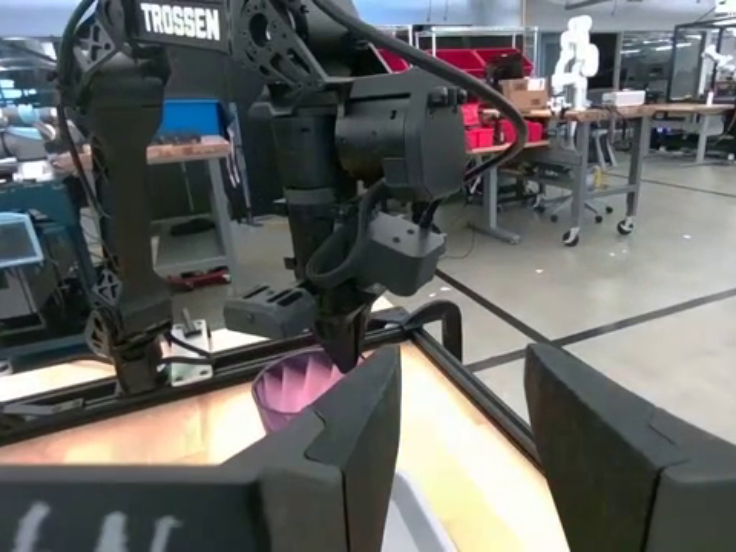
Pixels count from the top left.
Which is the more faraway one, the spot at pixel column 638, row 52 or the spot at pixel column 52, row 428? the spot at pixel column 638, row 52
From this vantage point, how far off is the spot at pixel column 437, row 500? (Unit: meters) 0.456 m
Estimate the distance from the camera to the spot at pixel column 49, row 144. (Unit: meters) 2.349 m
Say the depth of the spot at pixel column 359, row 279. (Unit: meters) 0.360 m
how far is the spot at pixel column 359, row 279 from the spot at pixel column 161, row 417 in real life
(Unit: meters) 0.394 m
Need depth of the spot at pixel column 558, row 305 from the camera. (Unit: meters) 2.760 m
